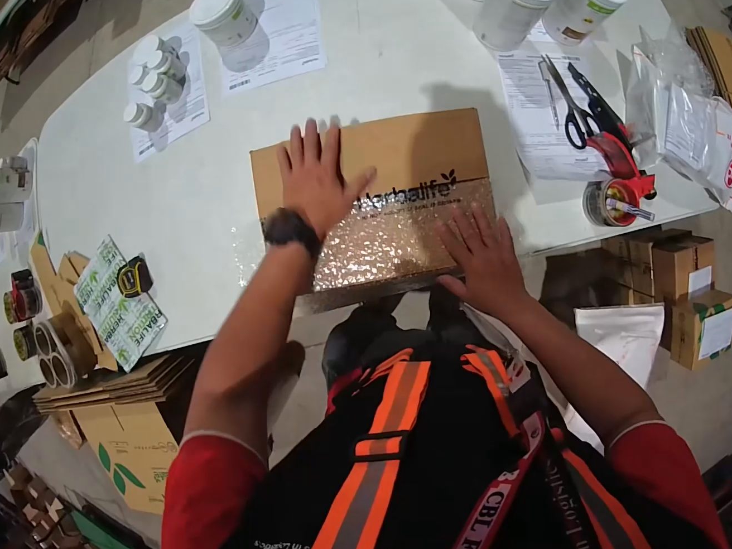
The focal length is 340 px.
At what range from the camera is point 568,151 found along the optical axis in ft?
1.733

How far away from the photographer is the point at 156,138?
582 mm

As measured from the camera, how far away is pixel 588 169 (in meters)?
0.529

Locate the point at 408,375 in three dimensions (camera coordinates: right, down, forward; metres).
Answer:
(0.041, 0.100, 0.328)

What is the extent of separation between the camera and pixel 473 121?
42.9cm

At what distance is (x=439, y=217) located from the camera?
0.447 m

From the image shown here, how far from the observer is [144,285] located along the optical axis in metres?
0.613

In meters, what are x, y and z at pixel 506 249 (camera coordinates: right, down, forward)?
(0.188, -0.035, 0.434)

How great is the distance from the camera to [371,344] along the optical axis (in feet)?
1.998

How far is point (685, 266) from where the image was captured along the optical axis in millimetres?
770

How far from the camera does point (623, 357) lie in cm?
76.3

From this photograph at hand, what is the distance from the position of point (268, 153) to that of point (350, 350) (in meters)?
0.371

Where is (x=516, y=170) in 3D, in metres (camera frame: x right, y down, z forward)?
(0.260, -0.188, 0.545)

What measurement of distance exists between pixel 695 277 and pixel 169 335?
1.535 meters

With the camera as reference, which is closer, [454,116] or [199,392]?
[199,392]

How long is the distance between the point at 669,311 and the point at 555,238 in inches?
29.46

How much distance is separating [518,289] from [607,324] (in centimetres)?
63.9

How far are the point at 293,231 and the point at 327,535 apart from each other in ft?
1.013

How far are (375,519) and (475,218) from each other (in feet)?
1.238
